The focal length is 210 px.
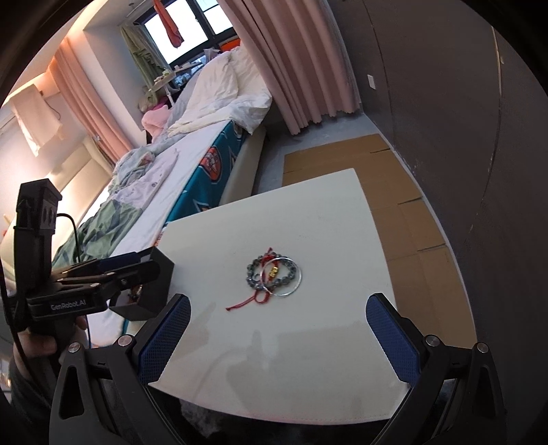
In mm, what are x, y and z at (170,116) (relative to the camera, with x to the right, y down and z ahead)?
(-922, -1030, 1435)

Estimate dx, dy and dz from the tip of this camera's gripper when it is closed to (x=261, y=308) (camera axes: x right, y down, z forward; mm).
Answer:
(-20, 52, 117)

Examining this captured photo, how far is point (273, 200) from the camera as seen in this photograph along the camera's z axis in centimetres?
37.0

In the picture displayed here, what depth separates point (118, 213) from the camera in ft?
2.012

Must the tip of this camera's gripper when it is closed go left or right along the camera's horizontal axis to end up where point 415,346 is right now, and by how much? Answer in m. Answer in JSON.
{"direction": "right", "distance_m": 0.051}

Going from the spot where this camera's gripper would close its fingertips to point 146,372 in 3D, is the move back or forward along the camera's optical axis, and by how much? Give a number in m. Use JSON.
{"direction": "back", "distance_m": 0.074}

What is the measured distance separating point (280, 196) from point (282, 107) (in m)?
1.209

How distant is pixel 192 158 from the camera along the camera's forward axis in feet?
2.444

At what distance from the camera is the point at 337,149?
1218mm

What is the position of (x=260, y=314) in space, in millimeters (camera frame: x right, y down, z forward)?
(-20, 94, 241)

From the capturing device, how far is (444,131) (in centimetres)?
44.4

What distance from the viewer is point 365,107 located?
1310mm

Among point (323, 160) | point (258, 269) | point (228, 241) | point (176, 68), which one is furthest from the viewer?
point (176, 68)

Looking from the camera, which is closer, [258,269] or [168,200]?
[258,269]

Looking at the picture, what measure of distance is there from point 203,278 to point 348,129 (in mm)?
1466

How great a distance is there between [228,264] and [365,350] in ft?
0.745

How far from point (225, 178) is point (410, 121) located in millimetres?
847

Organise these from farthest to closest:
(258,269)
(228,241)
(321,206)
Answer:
(228,241) → (321,206) → (258,269)

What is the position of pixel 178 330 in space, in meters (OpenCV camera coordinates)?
(-0.047, 0.046, 0.087)

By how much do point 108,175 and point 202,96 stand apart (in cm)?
159.6

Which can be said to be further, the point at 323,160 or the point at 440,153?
the point at 323,160

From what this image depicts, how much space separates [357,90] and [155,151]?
156.2 cm

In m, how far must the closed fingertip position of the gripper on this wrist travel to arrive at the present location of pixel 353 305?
0.114

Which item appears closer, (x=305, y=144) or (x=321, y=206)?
(x=321, y=206)

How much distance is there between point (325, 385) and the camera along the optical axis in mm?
160

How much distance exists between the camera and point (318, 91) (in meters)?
1.280

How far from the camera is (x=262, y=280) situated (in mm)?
271
